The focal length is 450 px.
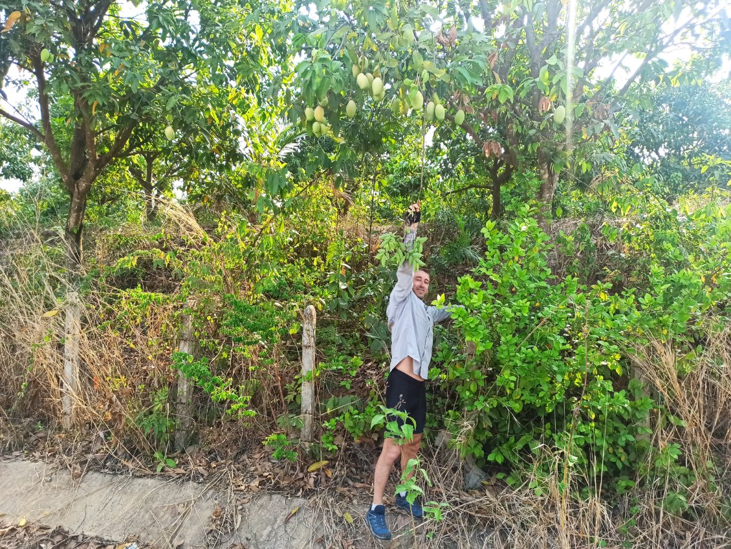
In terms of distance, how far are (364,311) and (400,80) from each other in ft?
6.40

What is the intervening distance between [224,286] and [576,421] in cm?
270

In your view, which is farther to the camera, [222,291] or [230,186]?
[230,186]

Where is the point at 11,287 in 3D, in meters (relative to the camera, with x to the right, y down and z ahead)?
(-3.31, 0.12, 4.21)

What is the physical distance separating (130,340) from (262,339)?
49.1 inches

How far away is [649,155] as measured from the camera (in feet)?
23.7

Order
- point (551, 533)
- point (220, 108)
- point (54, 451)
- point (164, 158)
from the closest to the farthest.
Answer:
point (551, 533)
point (54, 451)
point (220, 108)
point (164, 158)

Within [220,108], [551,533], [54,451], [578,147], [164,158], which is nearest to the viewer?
[551,533]

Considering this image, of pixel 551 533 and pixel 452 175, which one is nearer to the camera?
pixel 551 533

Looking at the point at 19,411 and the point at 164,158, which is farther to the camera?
the point at 164,158

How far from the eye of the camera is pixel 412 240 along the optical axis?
8.05ft

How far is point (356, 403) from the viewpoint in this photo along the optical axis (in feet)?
10.9

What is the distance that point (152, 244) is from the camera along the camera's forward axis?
15.0 ft

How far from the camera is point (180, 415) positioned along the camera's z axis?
11.7 feet

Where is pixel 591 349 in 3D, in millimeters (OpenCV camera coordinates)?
(1256, 419, 2506)

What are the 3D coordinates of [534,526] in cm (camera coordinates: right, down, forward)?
(92, 137, 246)

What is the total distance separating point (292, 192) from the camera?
3324 mm

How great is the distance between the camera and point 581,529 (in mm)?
2408

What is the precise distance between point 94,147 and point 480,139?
14.2 feet

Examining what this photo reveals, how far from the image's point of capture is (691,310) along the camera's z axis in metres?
2.47

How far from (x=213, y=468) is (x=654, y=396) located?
3.00 m

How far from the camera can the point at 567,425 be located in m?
2.57

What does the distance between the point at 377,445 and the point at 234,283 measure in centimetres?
170
